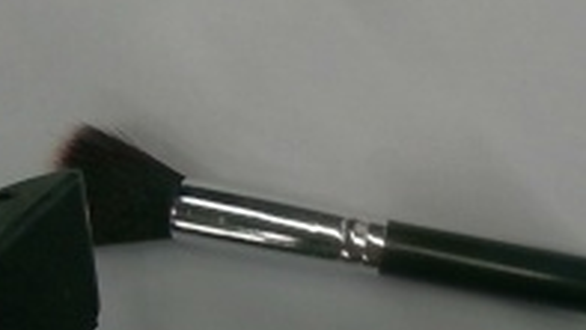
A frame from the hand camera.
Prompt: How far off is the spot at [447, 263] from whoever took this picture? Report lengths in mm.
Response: about 131 millimeters

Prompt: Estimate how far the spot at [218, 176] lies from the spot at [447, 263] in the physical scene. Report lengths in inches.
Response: about 2.2 inches

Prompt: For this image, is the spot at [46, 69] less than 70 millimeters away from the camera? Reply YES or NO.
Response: NO

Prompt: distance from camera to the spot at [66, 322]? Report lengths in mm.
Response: about 87 millimeters

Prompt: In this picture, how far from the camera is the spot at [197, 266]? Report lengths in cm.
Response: about 14.9 centimeters

